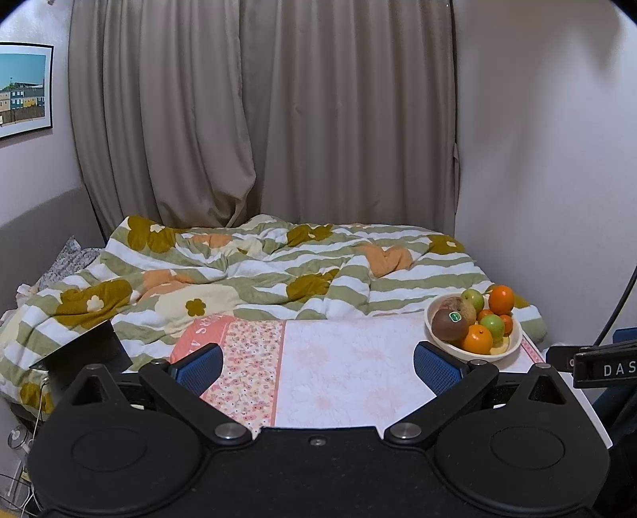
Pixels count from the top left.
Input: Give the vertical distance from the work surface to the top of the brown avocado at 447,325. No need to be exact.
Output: 8 cm.
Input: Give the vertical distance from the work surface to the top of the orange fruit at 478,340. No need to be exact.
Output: 6 cm.
